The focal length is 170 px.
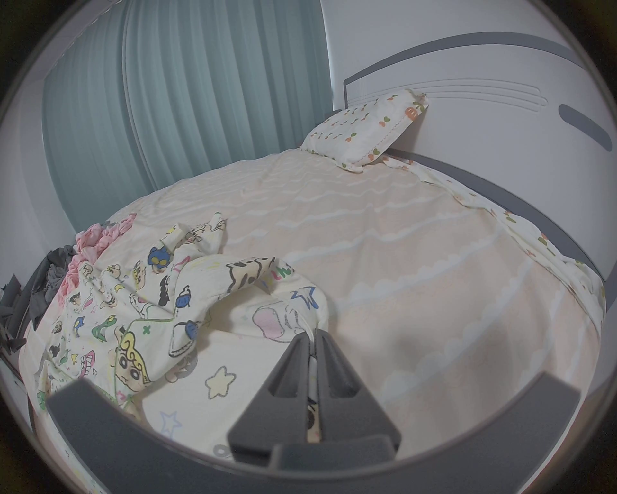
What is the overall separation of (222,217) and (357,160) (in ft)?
1.418

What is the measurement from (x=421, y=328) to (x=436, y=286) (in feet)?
0.169

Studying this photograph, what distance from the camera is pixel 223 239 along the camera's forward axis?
24.7 centimetres

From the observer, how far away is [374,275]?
0.160 meters

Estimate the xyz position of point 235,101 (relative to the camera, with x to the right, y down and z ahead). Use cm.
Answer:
(-55.0, -110.0, 93.9)

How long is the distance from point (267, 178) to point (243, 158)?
3.282 feet

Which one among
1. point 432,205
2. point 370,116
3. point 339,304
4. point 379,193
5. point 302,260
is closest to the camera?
point 339,304

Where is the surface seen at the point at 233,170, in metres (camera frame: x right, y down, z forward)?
(-0.391, -0.403, 0.780)

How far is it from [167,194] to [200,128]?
2.401ft

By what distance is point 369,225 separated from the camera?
231 mm

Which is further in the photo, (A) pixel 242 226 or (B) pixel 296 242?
(A) pixel 242 226

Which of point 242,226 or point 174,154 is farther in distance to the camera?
point 174,154

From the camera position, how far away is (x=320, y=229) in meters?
0.235

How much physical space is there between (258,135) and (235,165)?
0.439 metres

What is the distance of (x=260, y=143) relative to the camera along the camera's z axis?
119.6 cm

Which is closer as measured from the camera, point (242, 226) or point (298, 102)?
point (242, 226)

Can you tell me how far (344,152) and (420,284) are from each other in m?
0.492

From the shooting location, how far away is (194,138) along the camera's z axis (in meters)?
1.010

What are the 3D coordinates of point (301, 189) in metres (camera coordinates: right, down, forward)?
(-0.014, -0.128, 0.360)

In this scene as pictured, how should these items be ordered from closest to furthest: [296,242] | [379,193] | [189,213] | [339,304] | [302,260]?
[339,304] → [302,260] → [296,242] → [379,193] → [189,213]

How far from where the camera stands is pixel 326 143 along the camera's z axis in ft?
2.031

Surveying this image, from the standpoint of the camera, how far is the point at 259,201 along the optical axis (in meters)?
0.347

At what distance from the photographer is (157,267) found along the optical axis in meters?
0.198
